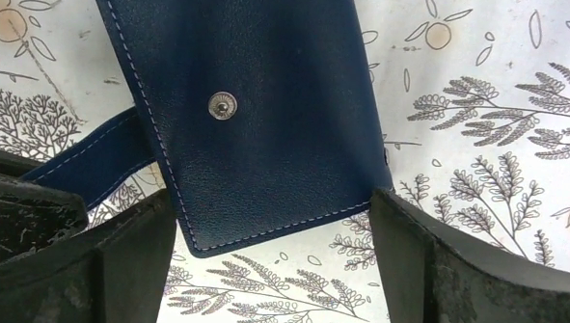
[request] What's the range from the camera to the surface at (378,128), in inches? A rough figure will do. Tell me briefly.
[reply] The distance from the camera to the surface at (378,128) is 6 inches.
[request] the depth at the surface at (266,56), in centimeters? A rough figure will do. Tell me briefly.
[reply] The range from the camera to the surface at (266,56) is 13 centimeters.
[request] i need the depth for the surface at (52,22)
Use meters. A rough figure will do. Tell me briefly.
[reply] The surface at (52,22) has a depth from the camera of 0.14 meters.
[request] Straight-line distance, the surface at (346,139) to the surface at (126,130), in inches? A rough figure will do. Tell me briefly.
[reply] Between the surface at (346,139) and the surface at (126,130), the distance is 3 inches.
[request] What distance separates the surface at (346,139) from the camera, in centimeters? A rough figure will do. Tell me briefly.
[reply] The camera is separated from the surface at (346,139) by 14 centimeters.
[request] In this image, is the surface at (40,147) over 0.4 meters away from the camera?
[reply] Nope.
